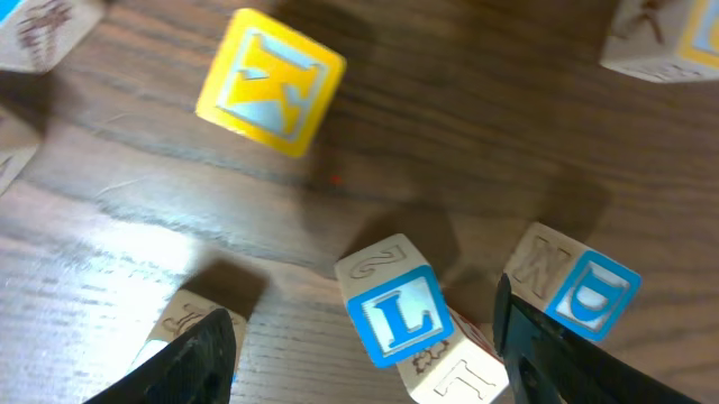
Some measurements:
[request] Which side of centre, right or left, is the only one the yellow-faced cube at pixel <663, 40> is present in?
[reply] right
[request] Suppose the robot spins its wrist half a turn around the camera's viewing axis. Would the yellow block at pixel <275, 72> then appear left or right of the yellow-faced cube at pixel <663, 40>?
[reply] right
